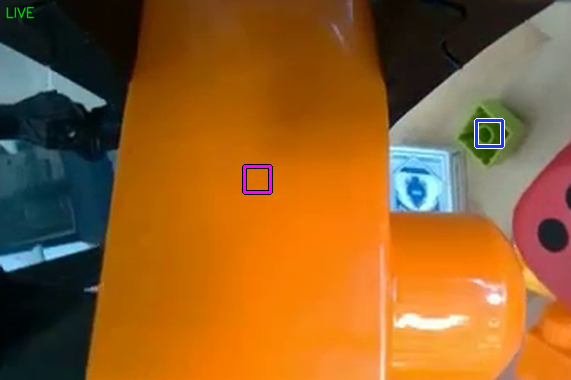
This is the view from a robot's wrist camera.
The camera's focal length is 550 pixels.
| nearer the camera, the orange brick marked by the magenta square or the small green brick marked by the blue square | orange brick |
